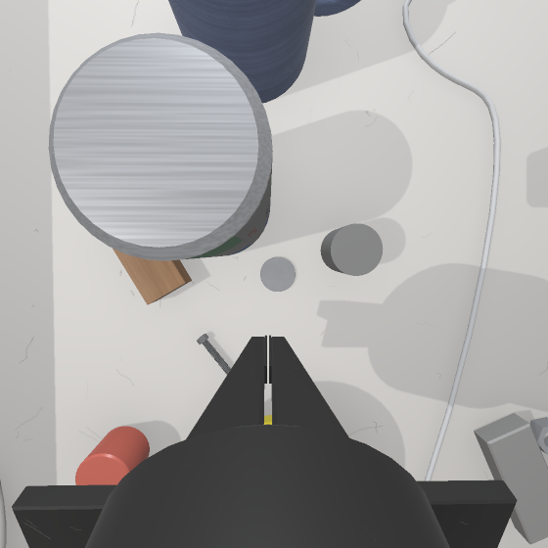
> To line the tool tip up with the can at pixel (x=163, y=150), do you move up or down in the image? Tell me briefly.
Up, toward the can at pixel (x=163, y=150).
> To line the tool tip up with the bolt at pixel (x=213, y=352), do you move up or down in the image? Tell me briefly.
Down, toward the bolt at pixel (x=213, y=352).
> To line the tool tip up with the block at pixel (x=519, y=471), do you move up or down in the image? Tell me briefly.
Down, toward the block at pixel (x=519, y=471).
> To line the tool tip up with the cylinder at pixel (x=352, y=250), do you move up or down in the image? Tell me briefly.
Up, toward the cylinder at pixel (x=352, y=250).
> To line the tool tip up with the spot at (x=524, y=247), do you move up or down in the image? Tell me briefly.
Up, toward the spot at (x=524, y=247).
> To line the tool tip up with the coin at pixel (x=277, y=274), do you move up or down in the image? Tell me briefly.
Up, toward the coin at pixel (x=277, y=274).
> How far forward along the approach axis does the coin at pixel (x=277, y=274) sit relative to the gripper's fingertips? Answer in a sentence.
I'd say 0.060 metres.
